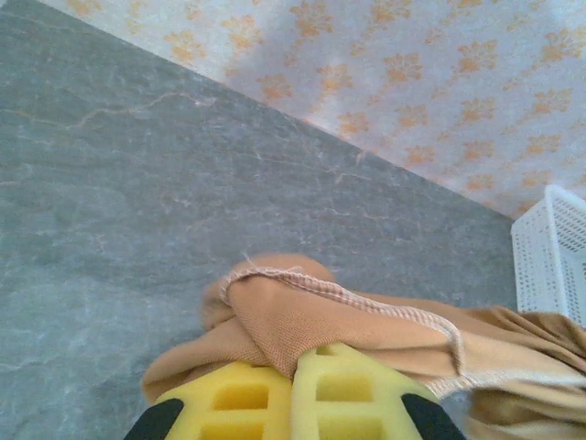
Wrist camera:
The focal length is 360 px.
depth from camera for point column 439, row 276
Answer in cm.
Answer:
59.4 centimetres
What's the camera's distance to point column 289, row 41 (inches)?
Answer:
19.0 inches
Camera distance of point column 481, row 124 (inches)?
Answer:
22.1 inches
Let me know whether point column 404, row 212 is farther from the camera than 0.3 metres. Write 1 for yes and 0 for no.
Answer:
1
